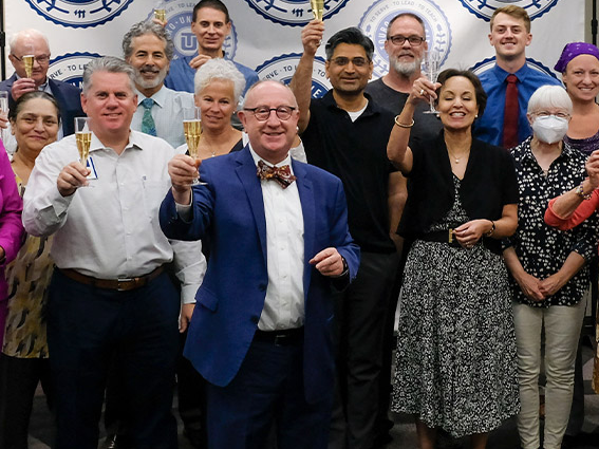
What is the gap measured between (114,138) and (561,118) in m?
1.65

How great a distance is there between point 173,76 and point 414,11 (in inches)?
78.7

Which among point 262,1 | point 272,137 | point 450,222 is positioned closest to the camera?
point 272,137

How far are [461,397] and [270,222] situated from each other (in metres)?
1.17

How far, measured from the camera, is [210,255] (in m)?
3.27

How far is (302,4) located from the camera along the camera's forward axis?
6922 millimetres

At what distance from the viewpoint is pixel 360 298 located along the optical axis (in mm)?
4148

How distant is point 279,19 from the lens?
6957 mm

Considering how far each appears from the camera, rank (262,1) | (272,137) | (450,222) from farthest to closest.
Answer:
(262,1) → (450,222) → (272,137)

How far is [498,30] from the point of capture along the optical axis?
4.96 m

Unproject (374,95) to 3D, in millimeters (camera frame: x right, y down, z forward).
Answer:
(332, -566, 4720)

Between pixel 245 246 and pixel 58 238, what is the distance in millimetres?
750

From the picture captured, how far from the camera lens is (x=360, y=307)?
4.16 m

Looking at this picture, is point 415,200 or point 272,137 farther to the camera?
point 415,200

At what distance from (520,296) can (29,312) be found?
1.81 meters

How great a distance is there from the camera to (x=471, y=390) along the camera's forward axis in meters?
3.94

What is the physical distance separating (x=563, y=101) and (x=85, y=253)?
71.6 inches

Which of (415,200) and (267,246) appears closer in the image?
(267,246)

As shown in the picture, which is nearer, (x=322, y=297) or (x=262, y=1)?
(x=322, y=297)

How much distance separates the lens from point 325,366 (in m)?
3.30

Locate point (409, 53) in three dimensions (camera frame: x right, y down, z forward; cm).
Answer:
(48, -75, 467)

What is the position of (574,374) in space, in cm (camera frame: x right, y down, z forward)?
(109, 60, 421)

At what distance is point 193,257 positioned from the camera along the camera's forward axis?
3.82 metres
